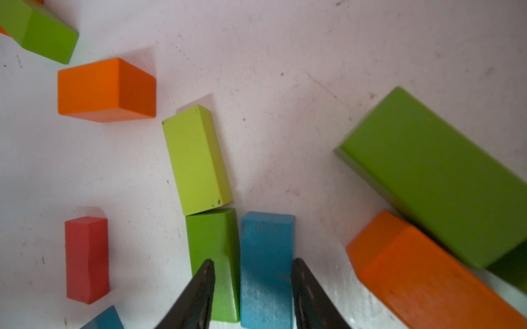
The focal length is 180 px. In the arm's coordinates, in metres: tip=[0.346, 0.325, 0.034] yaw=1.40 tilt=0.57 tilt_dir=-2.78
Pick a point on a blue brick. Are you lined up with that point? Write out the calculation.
Blue brick: at (266, 257)
Going straight down, the gripper lands at: (261, 260)
Gap right in the picture ≈ 0.004 m
Gap up in the picture ≈ 0.003 m
Picture right, in the arm's axes = (cos(yaw), sin(yaw)) = (cos(1.40), sin(1.40)) = (0.170, 0.985)
Picture up, in the arm's axes = (-sin(yaw), cos(yaw)) = (-0.985, 0.170)
Move = gap right × picture right + gap up × picture up = 0.004 × (0.170, 0.985) + 0.003 × (-0.985, 0.170) = (-0.002, 0.004) m
New position = tip + move = (0.346, 0.325) + (-0.002, 0.004) = (0.344, 0.329) m
Distance to move = √((-0.002)² + 0.004²) = 0.004 m
Lined up (within 0.02 m)? 0.004 < 0.02, so yes
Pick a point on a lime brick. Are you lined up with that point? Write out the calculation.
Lime brick: at (196, 159)
Going straight down, the gripper lands at: (261, 260)
Gap right in the picture ≈ -0.040 m
Gap up in the picture ≈ 0.053 m
Picture right, in the arm's axes = (cos(yaw), sin(yaw)) = (cos(1.40), sin(1.40)) = (0.170, 0.985)
Picture up, in the arm's axes = (-sin(yaw), cos(yaw)) = (-0.985, 0.170)
Move = gap right × picture right + gap up × picture up = -0.040 × (0.170, 0.985) + 0.053 × (-0.985, 0.170) = (-0.059, -0.030) m
New position = tip + move = (0.346, 0.325) + (-0.059, -0.030) = (0.287, 0.295) m
Distance to move = √((-0.059)² + (-0.030)²) = 0.066 m
Lined up (within 0.02 m)? 0.066 ≥ 0.02, so no
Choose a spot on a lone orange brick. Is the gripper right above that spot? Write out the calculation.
Lone orange brick: at (104, 88)
Going straight down, the gripper lands at: (261, 260)
Gap right in the picture ≈ -0.097 m
Gap up in the picture ≈ 0.095 m
Picture right, in the arm's axes = (cos(yaw), sin(yaw)) = (cos(1.40), sin(1.40)) = (0.170, 0.985)
Picture up, in the arm's axes = (-sin(yaw), cos(yaw)) = (-0.985, 0.170)
Move = gap right × picture right + gap up × picture up = -0.097 × (0.170, 0.985) + 0.095 × (-0.985, 0.170) = (-0.110, -0.079) m
New position = tip + move = (0.346, 0.325) + (-0.110, -0.079) = (0.236, 0.246) m
Distance to move = √((-0.110)² + (-0.079)²) = 0.135 m
Lined up (within 0.02 m)? 0.135 ≥ 0.02, so no
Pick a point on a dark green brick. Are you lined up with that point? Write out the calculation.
Dark green brick: at (437, 176)
Going straight down, the gripper lands at: (261, 260)
Gap right in the picture ≈ 0.071 m
Gap up in the picture ≈ 0.046 m
Picture right, in the arm's axes = (cos(yaw), sin(yaw)) = (cos(1.40), sin(1.40)) = (0.170, 0.985)
Picture up, in the arm's axes = (-sin(yaw), cos(yaw)) = (-0.985, 0.170)
Move = gap right × picture right + gap up × picture up = 0.071 × (0.170, 0.985) + 0.046 × (-0.985, 0.170) = (-0.033, 0.078) m
New position = tip + move = (0.346, 0.325) + (-0.033, 0.078) = (0.313, 0.403) m
Distance to move = √((-0.033)² + 0.078²) = 0.085 m
Lined up (within 0.02 m)? 0.085 ≥ 0.02, so no
